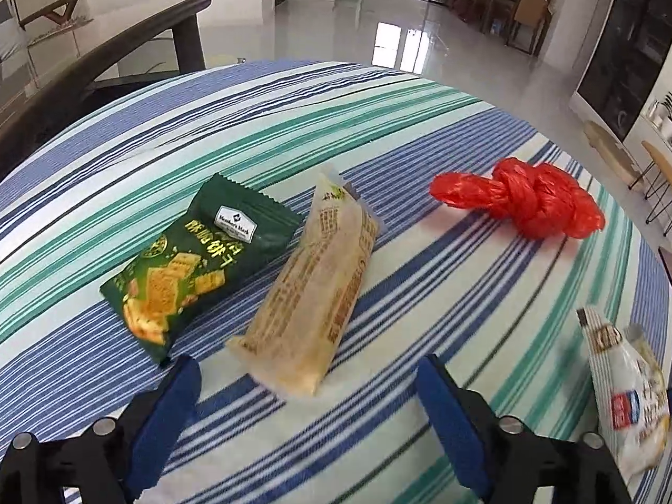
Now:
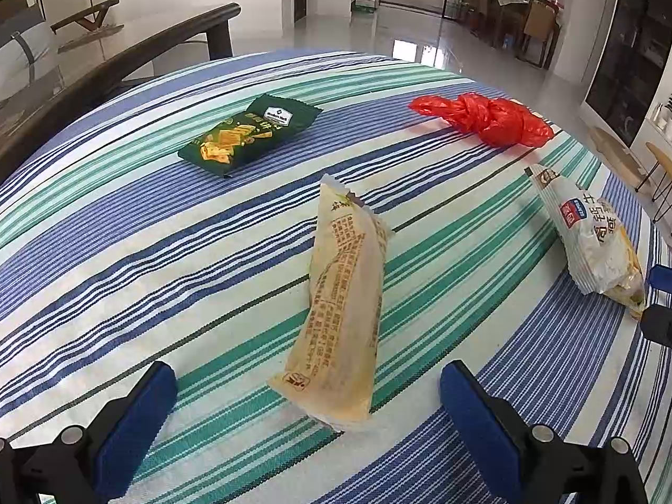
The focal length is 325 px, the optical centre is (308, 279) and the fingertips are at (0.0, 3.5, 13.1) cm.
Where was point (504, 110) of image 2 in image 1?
[553, 193]
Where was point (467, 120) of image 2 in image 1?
[508, 211]
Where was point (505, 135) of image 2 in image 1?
[548, 228]
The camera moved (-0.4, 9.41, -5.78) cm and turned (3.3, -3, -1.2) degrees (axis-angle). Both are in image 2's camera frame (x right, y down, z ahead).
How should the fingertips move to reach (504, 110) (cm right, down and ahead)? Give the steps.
Match in image 1: (553, 193)
Lens distortion: too large to triangulate
Estimated depth ≈ 19.3 cm
Right of the camera ≈ 15.2 cm
Down from the camera ≈ -13.1 cm
From the fingertips = (right, down, depth) - fingertips = (15.2, -13.1, 19.3) - (0.0, 3.5, 13.1) = (15.2, -16.6, 6.2) cm
Between the fingers? no
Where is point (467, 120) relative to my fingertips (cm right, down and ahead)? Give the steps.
Match in image 1: (508, 211)
Lens distortion: too large to triangulate
Estimated depth ≈ 20.7 cm
Right of the camera ≈ 12.3 cm
Down from the camera ≈ -12.3 cm
From the fingertips = (right, down, depth) - fingertips = (12.3, -12.3, 20.7) - (0.0, 3.5, 13.1) = (12.3, -15.8, 7.6) cm
Between the fingers? no
